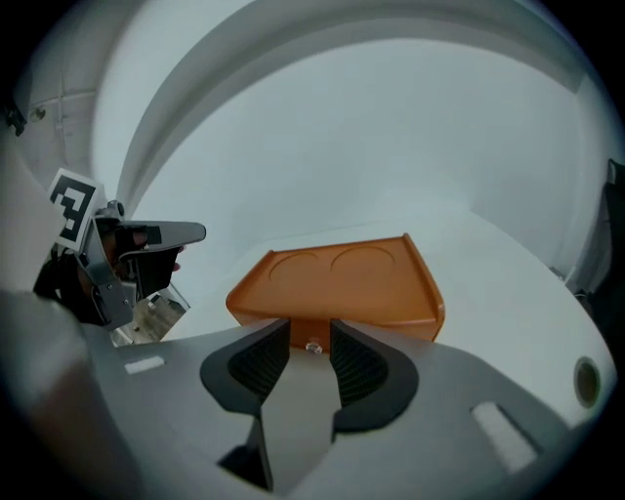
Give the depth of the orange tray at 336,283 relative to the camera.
approximately 164mm
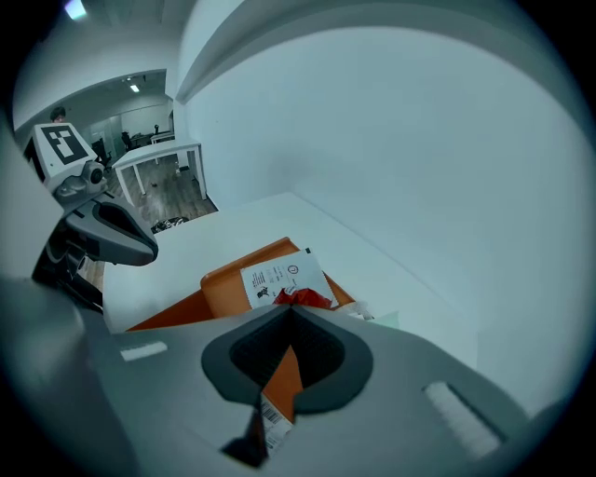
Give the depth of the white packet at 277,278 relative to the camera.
approximately 160mm
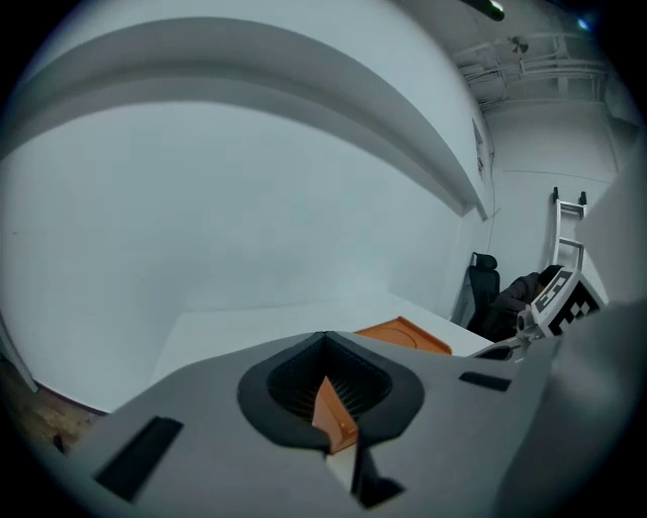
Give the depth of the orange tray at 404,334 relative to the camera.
approximately 267mm
